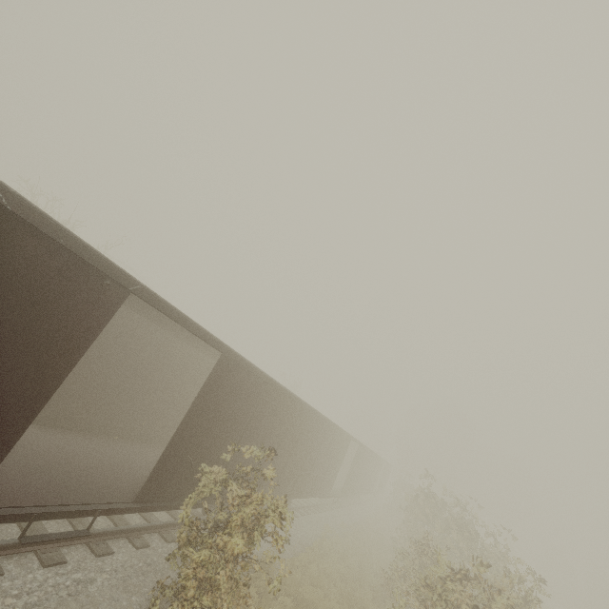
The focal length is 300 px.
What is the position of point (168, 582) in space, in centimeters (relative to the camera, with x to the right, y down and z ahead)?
(-299, 614, 671)

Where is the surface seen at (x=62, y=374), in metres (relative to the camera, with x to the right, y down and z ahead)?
(-3.51, 1.01, 4.41)

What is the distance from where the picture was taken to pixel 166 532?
809 cm

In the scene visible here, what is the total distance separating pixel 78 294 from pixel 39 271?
21.5 inches

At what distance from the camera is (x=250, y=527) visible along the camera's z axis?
5.78 meters

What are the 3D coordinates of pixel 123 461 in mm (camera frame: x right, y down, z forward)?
(-4614, 4008, 7750)

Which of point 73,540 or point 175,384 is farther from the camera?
point 175,384

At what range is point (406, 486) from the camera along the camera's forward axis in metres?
32.5

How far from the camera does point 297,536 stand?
13.4 meters

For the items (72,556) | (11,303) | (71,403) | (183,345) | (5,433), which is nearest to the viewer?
(11,303)

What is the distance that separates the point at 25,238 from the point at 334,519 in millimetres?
22444

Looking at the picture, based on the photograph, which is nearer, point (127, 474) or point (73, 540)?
point (73, 540)

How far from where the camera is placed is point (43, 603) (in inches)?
191

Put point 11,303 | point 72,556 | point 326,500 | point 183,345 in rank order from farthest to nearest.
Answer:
point 326,500
point 183,345
point 72,556
point 11,303

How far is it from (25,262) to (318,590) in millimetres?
12129

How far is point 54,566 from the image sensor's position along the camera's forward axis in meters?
5.42

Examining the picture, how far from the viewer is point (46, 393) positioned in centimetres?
430

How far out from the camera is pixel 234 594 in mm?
5430

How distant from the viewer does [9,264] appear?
3637mm

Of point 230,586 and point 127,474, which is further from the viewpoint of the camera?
point 127,474

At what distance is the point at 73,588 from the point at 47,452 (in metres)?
2.49
